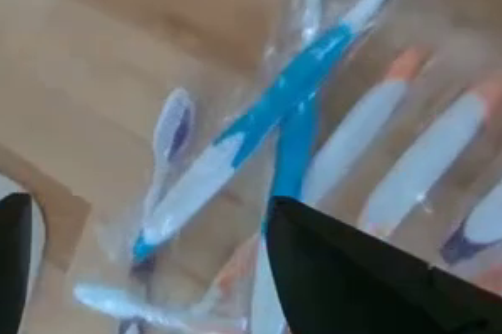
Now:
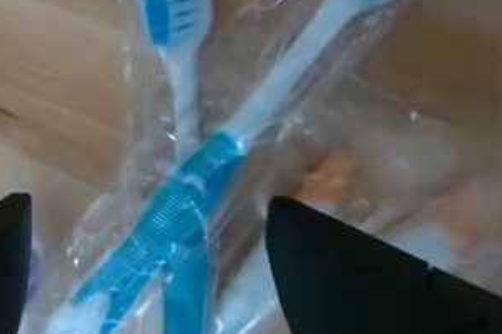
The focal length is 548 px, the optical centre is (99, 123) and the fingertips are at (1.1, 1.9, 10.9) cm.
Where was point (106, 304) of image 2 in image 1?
[239, 144]
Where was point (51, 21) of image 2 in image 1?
out of view
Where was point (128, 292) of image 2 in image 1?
[256, 135]
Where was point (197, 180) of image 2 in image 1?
[318, 54]
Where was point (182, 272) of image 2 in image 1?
[297, 121]
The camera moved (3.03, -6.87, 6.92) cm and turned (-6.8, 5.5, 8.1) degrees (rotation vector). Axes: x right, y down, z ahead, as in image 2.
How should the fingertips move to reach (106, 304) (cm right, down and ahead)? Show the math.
Same point in image 1: (239, 144)
Lens distortion: small
Corrected for the turn = (239, 144) rotated by (6.8, -5.5, -8.1) degrees = (182, 63)
Disparity in y = 63 - 304 = -241 px
Pixels from centre = 63 - 123 = -60 px
Depth = (focal length * move down - pixels from centre * move ahead) / disparity = (548 * (-6.87) - (-60) * 6.92) / (-241) = (-3764.76 - (-415.2)) / (-241) = -3349.56 / (-241) = 13.9 cm
Right of the camera = (x - centre x) * depth / focal length = (106 - 99) * 13.9 / 548 = 0.2 cm
Down from the camera = (y - centre y) * depth / focal length = (304 - 123) * 13.9 / 548 = 4.6 cm
Offset = (right, down, depth) - fingertips = (0.2, 4.6, 13.9) - (1.1, 1.9, 10.9) = (-0.9, 2.7, 3.0) cm
Would closing now pinch that exact spot? no
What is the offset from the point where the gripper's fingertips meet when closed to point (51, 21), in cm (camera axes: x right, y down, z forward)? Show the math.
Same point in image 1: out of view, so can't triangulate
Estimated depth: about 13.2 cm
Right of the camera = (x - centre x) * depth / focal length = (51 - 99) * 13.2 / 548 = -1.2 cm
Down from the camera = (y - centre y) * depth / focal length = (21 - 123) * 13.2 / 548 = -2.5 cm
Offset = (right, down, depth) - fingertips = (-1.2, -2.5, 13.2) - (1.1, 1.9, 10.9) = (-2.3, -4.4, 2.3) cm
Would closing now pinch that exact spot? no
